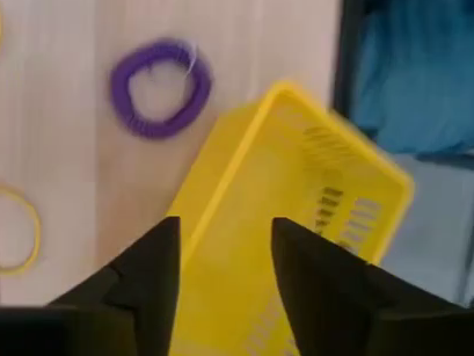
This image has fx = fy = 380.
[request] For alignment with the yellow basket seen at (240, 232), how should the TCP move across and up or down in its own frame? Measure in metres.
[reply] right: 0.018 m and down: 0.058 m
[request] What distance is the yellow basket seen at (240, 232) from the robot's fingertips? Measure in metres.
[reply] 0.122 m
